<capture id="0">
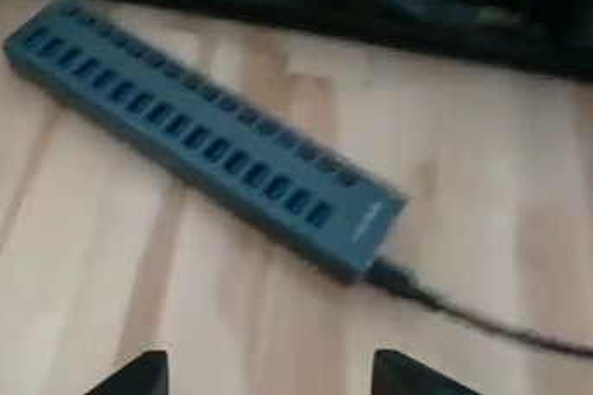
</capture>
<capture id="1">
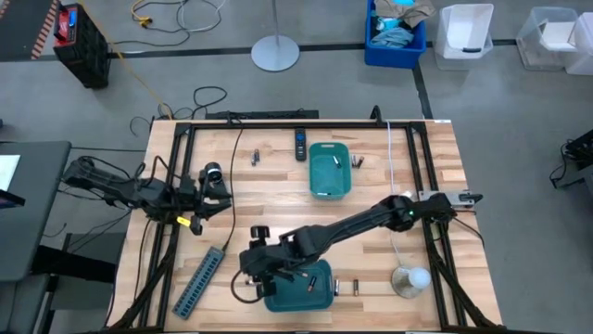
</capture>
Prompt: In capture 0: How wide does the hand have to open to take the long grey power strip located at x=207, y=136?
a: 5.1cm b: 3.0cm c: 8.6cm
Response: a

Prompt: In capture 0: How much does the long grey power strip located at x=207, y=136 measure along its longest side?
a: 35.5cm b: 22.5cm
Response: b

